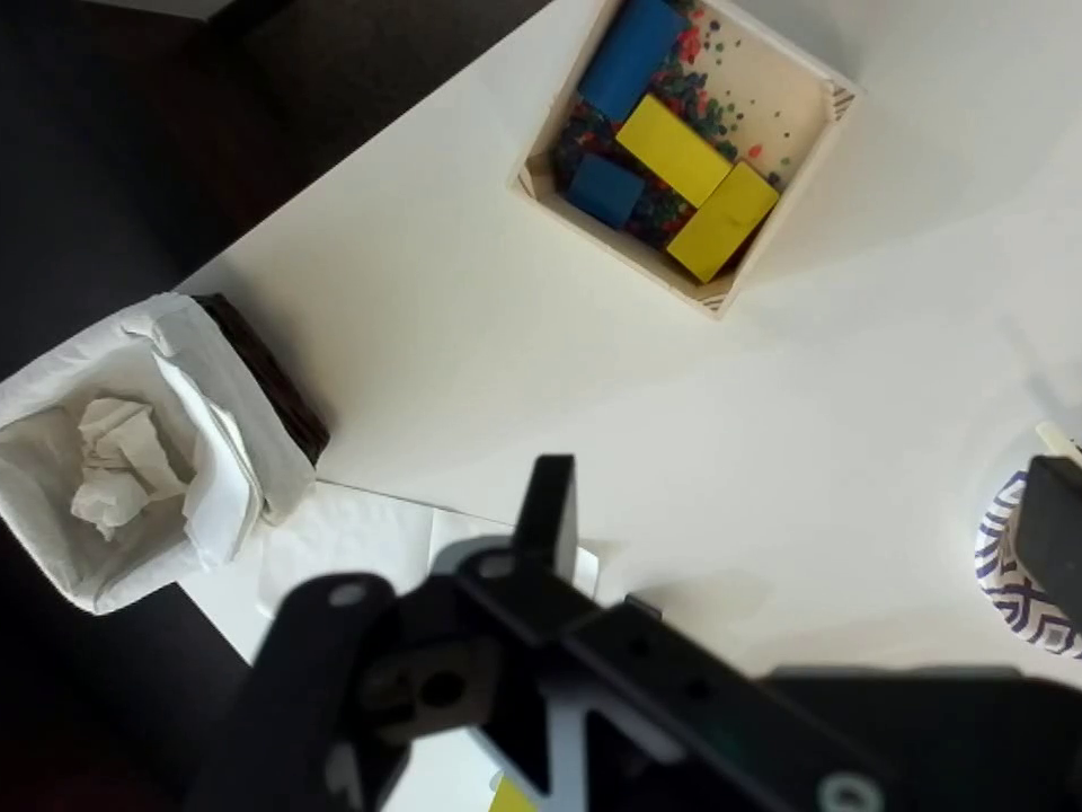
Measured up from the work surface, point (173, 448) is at 2.0cm.
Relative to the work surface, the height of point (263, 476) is 9.4cm.
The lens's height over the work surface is 48.0cm.
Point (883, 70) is 0.0cm above the work surface.
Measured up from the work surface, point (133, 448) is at 3.4cm.
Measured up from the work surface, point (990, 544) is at 2.9cm.
